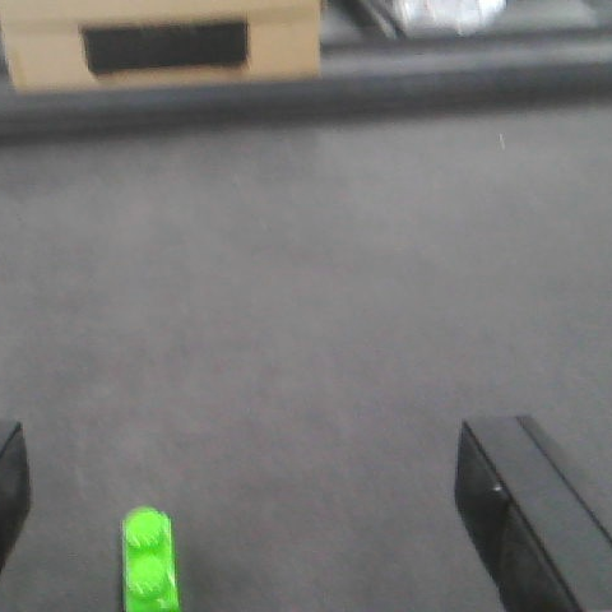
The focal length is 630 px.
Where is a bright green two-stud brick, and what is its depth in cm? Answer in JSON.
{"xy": [151, 578], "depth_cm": 39.4}
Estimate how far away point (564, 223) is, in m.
0.775
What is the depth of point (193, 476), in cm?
50.4
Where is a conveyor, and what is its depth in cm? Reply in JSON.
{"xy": [264, 282], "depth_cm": 70.0}
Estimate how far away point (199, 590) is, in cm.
43.0
